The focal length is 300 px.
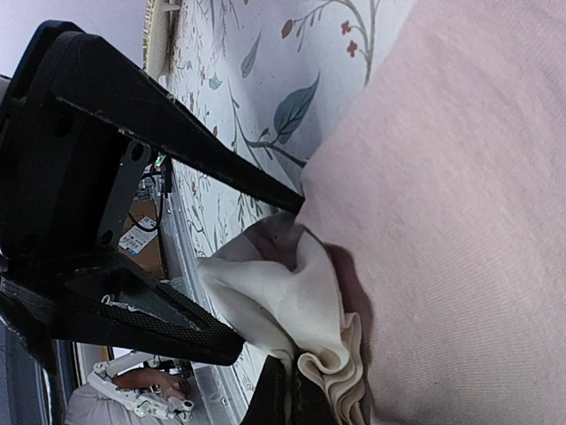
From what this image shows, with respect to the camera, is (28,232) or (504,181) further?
(28,232)

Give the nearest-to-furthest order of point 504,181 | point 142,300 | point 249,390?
1. point 504,181
2. point 142,300
3. point 249,390

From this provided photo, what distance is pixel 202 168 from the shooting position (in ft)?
0.24

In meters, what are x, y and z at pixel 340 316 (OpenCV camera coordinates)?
(0.012, 0.024, 0.064)

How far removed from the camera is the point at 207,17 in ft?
0.58

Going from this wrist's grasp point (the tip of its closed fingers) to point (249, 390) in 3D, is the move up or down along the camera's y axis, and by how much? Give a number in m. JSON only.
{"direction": "down", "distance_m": 0.079}

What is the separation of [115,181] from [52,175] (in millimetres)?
33

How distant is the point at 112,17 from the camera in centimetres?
44.1

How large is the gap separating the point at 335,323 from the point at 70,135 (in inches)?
3.65

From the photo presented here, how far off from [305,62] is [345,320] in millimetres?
72

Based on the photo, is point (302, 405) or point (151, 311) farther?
point (151, 311)

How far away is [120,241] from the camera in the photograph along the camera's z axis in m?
0.76

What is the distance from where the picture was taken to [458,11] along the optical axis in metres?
0.04

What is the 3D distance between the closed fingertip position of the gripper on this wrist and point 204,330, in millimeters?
31

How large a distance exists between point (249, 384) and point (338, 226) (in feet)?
0.57

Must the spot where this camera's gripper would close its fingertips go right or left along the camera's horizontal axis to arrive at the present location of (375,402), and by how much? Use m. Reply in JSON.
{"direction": "right", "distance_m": 0.021}

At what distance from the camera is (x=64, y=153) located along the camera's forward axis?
7.6 centimetres

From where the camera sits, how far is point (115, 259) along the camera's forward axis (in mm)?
113

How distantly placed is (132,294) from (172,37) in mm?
353

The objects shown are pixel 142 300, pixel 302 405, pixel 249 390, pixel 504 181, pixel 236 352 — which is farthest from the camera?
pixel 249 390

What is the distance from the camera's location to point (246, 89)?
127 mm

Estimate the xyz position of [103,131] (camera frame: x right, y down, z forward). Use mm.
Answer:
(-68, -29, 96)

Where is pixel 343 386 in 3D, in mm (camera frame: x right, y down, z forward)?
(15, 44, 66)

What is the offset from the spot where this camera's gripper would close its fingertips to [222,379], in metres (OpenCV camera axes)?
(-0.066, 0.124, 0.185)

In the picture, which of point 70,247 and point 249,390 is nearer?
point 70,247

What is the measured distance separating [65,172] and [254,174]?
2.62 inches

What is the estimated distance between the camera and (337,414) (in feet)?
0.21
